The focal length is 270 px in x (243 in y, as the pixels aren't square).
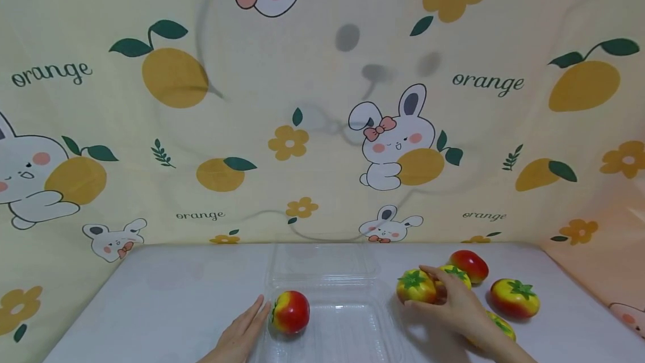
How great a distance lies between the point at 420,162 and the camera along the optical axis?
514 millimetres

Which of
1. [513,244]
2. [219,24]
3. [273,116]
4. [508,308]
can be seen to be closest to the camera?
[219,24]

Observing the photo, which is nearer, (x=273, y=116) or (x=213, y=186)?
(x=273, y=116)

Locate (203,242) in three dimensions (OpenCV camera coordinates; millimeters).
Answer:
(-289, 164, 641)

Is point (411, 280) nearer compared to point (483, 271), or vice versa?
point (411, 280)

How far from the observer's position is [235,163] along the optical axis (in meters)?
0.481

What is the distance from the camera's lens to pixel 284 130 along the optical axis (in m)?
0.448

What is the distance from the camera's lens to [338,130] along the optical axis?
18.50 inches

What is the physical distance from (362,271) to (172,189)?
1.407 feet

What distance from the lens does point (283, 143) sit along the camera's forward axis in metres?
0.464

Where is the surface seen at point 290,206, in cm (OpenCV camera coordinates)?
(-7.1, 6.1, 58.6)

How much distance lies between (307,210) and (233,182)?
0.181 m

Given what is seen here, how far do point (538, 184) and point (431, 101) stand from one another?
326mm

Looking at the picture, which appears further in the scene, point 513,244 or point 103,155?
point 513,244

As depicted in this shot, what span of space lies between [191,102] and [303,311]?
408 millimetres

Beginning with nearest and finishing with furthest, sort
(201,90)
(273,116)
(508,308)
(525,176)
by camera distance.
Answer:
1. (201,90)
2. (273,116)
3. (508,308)
4. (525,176)

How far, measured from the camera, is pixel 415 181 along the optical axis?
1.793ft

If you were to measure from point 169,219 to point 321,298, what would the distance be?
36.5 cm

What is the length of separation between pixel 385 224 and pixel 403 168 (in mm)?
188

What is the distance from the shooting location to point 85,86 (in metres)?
0.372

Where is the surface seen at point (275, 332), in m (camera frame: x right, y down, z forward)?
(-0.080, 0.285, 0.453)

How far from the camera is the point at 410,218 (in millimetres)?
629

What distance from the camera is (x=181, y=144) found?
438 millimetres
